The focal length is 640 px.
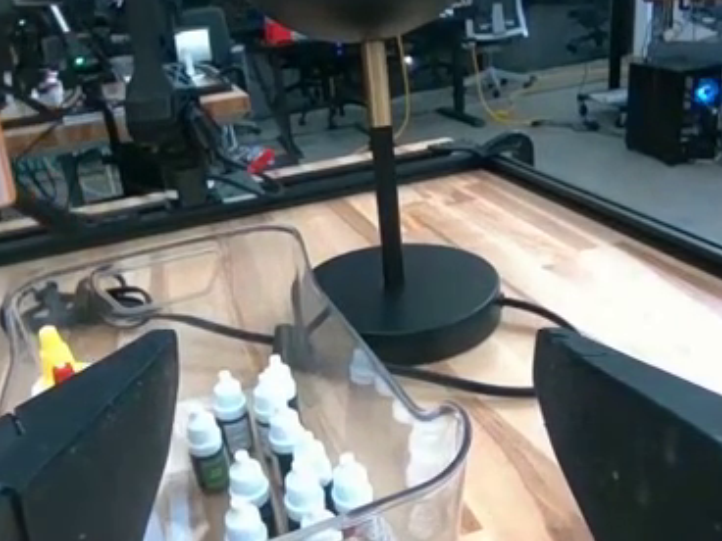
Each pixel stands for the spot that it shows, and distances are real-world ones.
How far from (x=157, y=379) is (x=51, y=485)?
1.15 inches

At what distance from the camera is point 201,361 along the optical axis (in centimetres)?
45.1

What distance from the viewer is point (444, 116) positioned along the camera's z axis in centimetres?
414.9

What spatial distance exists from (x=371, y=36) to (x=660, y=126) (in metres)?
3.46

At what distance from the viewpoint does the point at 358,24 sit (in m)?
0.38

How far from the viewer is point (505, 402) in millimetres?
382

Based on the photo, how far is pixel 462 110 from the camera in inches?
164.11

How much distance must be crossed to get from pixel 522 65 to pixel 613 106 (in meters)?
0.68

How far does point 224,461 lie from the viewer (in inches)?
13.08

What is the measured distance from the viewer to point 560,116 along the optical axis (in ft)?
14.16

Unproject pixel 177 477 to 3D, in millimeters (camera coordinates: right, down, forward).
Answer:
(-100, 113, 342)

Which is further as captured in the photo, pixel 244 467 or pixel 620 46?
pixel 620 46

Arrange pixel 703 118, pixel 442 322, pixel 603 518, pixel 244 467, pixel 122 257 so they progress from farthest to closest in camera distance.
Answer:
pixel 703 118, pixel 122 257, pixel 442 322, pixel 244 467, pixel 603 518

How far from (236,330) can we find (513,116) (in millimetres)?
4114

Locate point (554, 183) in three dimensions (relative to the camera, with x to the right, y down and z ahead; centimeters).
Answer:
(20.8, -9.5, 70.9)

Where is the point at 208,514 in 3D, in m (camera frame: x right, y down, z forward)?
(-0.076, 0.122, 0.315)

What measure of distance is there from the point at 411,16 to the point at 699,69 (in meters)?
3.38

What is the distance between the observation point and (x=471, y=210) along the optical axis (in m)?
0.69

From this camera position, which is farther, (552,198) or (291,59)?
(291,59)

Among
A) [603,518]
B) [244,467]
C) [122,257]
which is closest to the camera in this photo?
[603,518]

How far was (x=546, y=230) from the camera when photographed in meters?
0.62

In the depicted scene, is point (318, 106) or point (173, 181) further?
point (318, 106)
